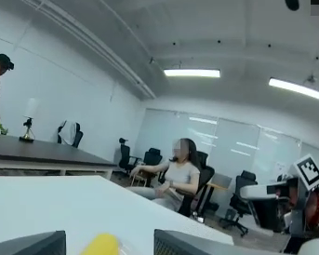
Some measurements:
Q: Could you tell me how far apart point (x=69, y=142) and point (x=123, y=88) really are? Round it. Tell me briefly.
A: My estimate is 8 ft.
Q: Identify the one closer to the camera: point (x=98, y=30) or point (x=216, y=235). Tell me briefly.
A: Looks like point (x=216, y=235).
Q: Distance of point (x=172, y=126) relative to point (x=42, y=188)? Round it. Tell me briefly.
A: Approximately 13 ft.
